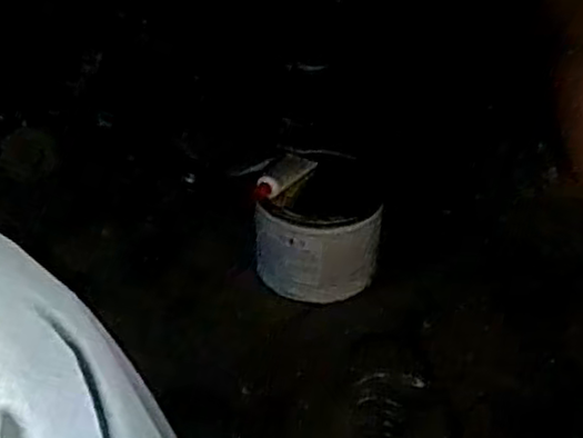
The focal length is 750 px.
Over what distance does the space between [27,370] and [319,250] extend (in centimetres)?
61.6

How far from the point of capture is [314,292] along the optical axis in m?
0.97

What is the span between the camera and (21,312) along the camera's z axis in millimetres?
333

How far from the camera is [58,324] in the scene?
349 mm

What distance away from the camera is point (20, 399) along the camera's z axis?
0.32 m

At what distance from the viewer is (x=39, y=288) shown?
0.35 m

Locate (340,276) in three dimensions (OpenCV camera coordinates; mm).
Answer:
(62, 72, 944)

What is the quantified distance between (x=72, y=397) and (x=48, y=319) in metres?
0.04

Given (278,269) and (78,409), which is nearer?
(78,409)

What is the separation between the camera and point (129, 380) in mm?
406

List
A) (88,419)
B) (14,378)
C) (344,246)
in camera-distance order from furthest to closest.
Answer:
(344,246) → (88,419) → (14,378)

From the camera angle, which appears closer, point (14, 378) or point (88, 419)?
point (14, 378)

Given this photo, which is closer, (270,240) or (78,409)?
(78,409)

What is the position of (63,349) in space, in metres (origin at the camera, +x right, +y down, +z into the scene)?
(-0.105, 0.060, 0.349)

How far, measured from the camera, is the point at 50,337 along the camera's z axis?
343 millimetres

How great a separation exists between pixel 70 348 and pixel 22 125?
1.05 meters

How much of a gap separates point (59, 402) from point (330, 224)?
59.1cm

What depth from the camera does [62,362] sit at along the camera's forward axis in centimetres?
34.7

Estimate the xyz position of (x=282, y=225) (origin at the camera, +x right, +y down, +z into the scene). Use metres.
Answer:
(-0.011, 0.008, 0.925)

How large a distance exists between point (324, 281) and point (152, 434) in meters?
0.55

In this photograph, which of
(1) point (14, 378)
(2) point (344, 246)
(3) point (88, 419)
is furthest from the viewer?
(2) point (344, 246)

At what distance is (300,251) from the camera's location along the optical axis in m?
0.94

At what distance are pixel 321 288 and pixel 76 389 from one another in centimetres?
62.6
